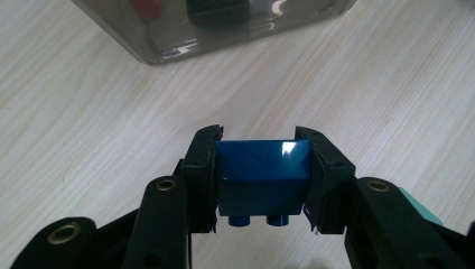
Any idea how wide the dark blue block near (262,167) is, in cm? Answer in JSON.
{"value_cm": 3.2}

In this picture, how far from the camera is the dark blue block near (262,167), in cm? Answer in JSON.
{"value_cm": 8.7}

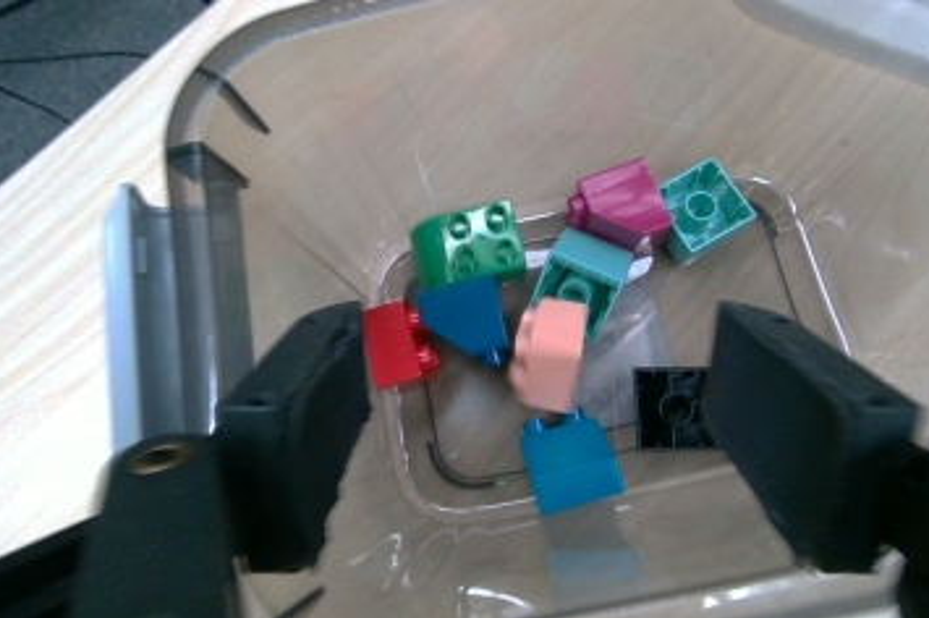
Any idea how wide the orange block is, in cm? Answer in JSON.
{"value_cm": 2.4}

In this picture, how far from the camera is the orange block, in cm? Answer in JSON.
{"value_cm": 22.3}

